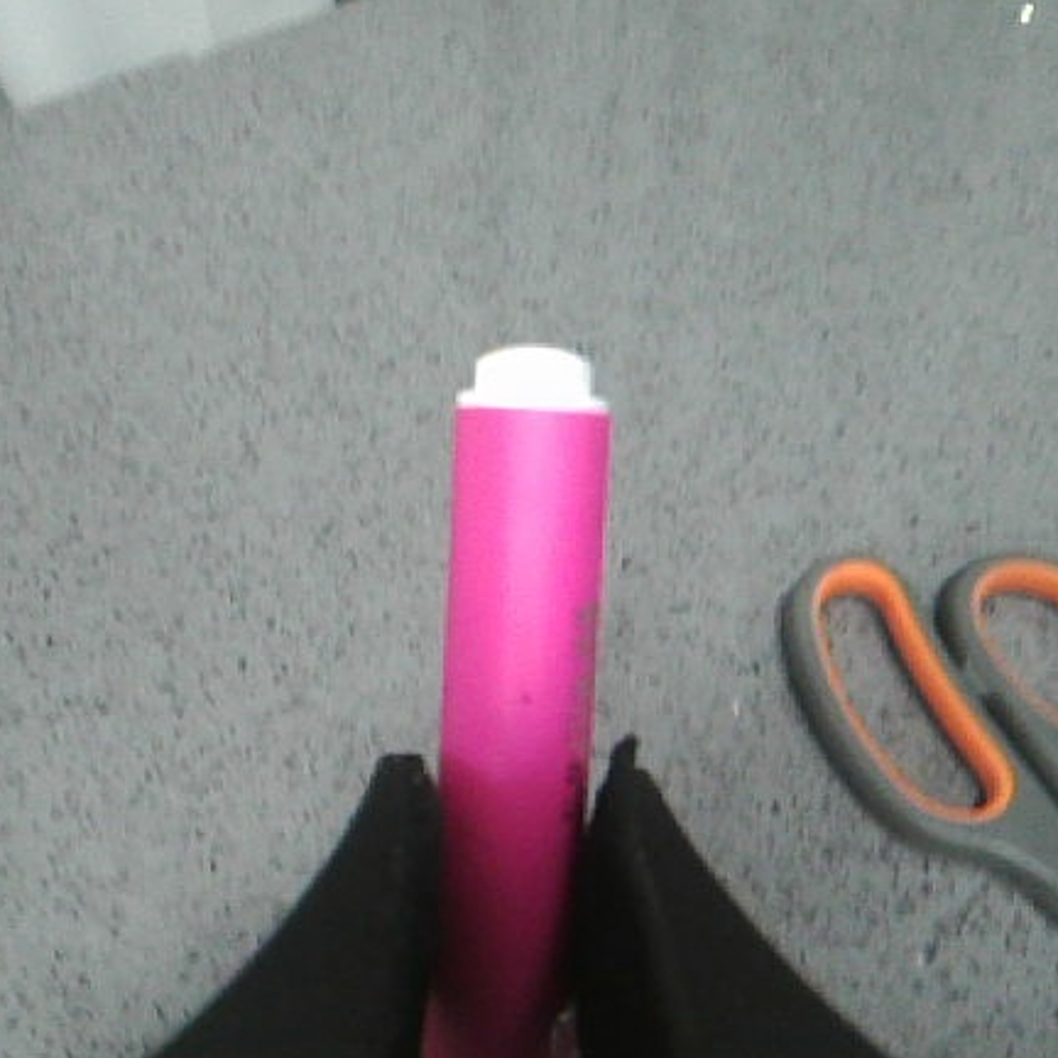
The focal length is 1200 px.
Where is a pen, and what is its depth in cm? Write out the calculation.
Pixel: (530, 449)
Edge pixels: (441, 743), (587, 751)
Apparent size = √((587 − 441)² + (751 − 743)²) = 146 px
Real size ≈ 1.3 cm
Depth = focal length × real size ÷ apparent size = 1200 × 1.3 ÷ 146 = 10.7 cm
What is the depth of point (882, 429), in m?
0.32
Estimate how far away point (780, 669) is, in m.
0.28
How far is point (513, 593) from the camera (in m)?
0.10
